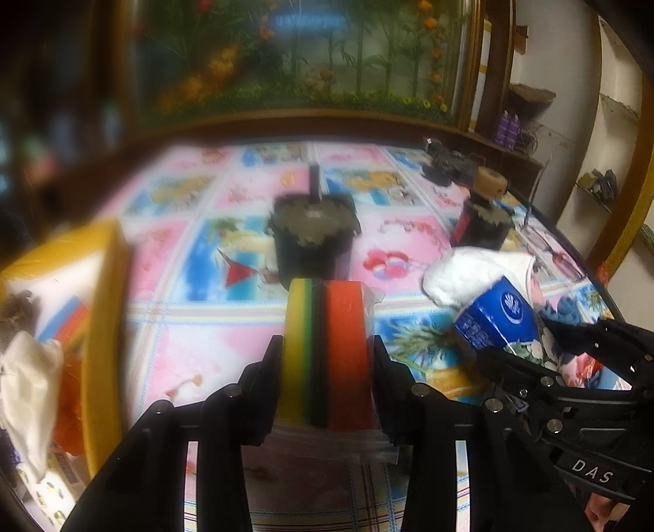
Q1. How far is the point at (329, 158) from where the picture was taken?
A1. 42.7 centimeters

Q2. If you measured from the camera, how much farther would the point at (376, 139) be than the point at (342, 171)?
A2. 18.0 centimeters

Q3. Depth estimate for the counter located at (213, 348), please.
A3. 15.6 centimeters

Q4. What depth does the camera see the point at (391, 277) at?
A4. 21.4 centimeters

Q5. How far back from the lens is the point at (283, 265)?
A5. 18.1 centimeters

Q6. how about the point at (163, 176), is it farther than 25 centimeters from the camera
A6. Yes

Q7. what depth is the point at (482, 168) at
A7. 19.9 centimeters

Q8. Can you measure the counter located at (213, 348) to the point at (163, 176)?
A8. 36.9 centimeters

